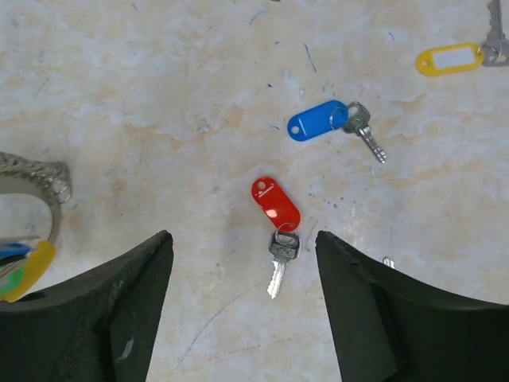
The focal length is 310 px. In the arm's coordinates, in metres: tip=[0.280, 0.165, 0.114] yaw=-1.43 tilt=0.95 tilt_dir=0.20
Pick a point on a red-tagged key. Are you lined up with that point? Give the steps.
Red-tagged key: at (269, 195)
Going straight down, the gripper lands at: (258, 228)
Offset right in the picture ≈ 0.009 m
Offset up in the picture ≈ 0.025 m
Picture right, in the arm's axes = (cos(yaw), sin(yaw)) = (cos(-1.43), sin(-1.43)) = (0.140, -0.990)
Picture up, in the arm's axes = (-sin(yaw), cos(yaw)) = (0.990, 0.140)
Move = offset right × picture right + offset up × picture up = 0.009 × (0.140, -0.990) + 0.025 × (0.990, 0.140) = (0.026, -0.005) m
New position = tip + move = (0.280, 0.165) + (0.026, -0.005) = (0.306, 0.160) m
Length of the move = √(0.026² + (-0.005)²) = 0.026 m
Lined up (within 0.02 m)? 0.026 ≥ 0.02, so no
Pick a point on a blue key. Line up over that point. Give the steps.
Blue key: at (328, 117)
Going straight down, the gripper lands at: (258, 228)
Offset right in the picture ≈ 0.054 m
Offset up in the picture ≈ 0.085 m
Picture right, in the arm's axes = (cos(yaw), sin(yaw)) = (cos(-1.43), sin(-1.43)) = (0.140, -0.990)
Picture up, in the arm's axes = (-sin(yaw), cos(yaw)) = (0.990, 0.140)
Move = offset right × picture right + offset up × picture up = 0.054 × (0.140, -0.990) + 0.085 × (0.990, 0.140) = (0.092, -0.042) m
New position = tip + move = (0.280, 0.165) + (0.092, -0.042) = (0.372, 0.123) m
Length of the move = √(0.092² + (-0.042)²) = 0.101 m
Lined up to begin with (within 0.02 m)? 0.101 ≥ 0.02, so no
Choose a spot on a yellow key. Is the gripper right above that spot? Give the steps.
Yellow key: at (446, 60)
Going straight down, the gripper lands at: (258, 228)
Offset right in the picture ≈ 0.147 m
Offset up in the picture ≈ 0.132 m
Picture right, in the arm's axes = (cos(yaw), sin(yaw)) = (cos(-1.43), sin(-1.43)) = (0.140, -0.990)
Picture up, in the arm's axes = (-sin(yaw), cos(yaw)) = (0.990, 0.140)
Move = offset right × picture right + offset up × picture up = 0.147 × (0.140, -0.990) + 0.132 × (0.990, 0.140) = (0.151, -0.127) m
New position = tip + move = (0.280, 0.165) + (0.151, -0.127) = (0.431, 0.038) m
Length of the move = √(0.151² + (-0.127)²) = 0.197 m
Lined up (within 0.02 m)? 0.197 ≥ 0.02, so no
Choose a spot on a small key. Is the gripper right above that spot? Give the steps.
Small key: at (355, 125)
Going straight down, the gripper lands at: (258, 228)
Offset right in the picture ≈ 0.076 m
Offset up in the picture ≈ 0.081 m
Picture right, in the arm's axes = (cos(yaw), sin(yaw)) = (cos(-1.43), sin(-1.43)) = (0.140, -0.990)
Picture up, in the arm's axes = (-sin(yaw), cos(yaw)) = (0.990, 0.140)
Move = offset right × picture right + offset up × picture up = 0.076 × (0.140, -0.990) + 0.081 × (0.990, 0.140) = (0.091, -0.064) m
New position = tip + move = (0.280, 0.165) + (0.091, -0.064) = (0.371, 0.101) m
Length of the move = √(0.091² + (-0.064)²) = 0.111 m
Lined up (within 0.02 m)? 0.111 ≥ 0.02, so no
